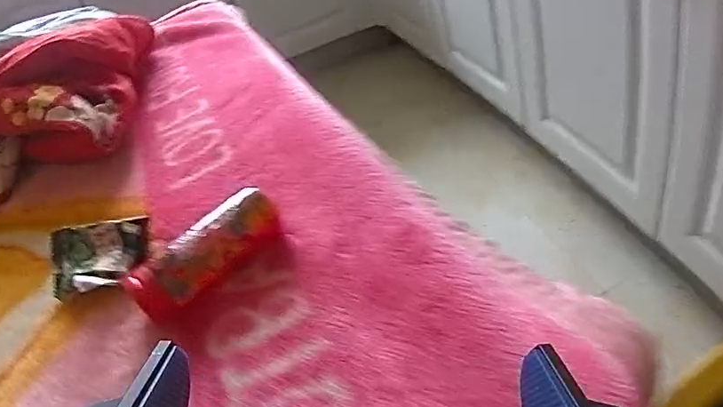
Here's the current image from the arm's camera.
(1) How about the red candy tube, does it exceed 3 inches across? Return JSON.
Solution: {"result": false}
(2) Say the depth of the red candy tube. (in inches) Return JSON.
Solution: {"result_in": 11.3}
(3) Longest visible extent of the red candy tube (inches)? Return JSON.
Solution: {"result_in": 3.6}
